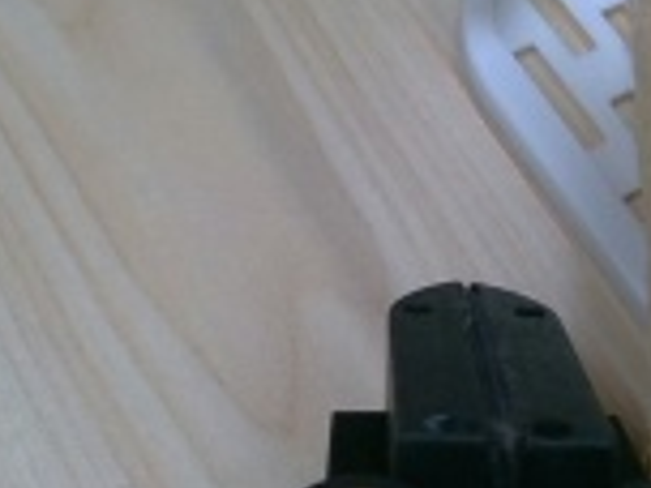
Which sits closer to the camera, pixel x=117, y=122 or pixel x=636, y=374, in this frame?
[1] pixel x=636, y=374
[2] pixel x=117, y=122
1
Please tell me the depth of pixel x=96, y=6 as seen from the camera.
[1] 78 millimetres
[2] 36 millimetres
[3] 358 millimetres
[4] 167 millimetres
4
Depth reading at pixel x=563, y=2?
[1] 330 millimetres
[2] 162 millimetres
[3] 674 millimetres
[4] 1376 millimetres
2
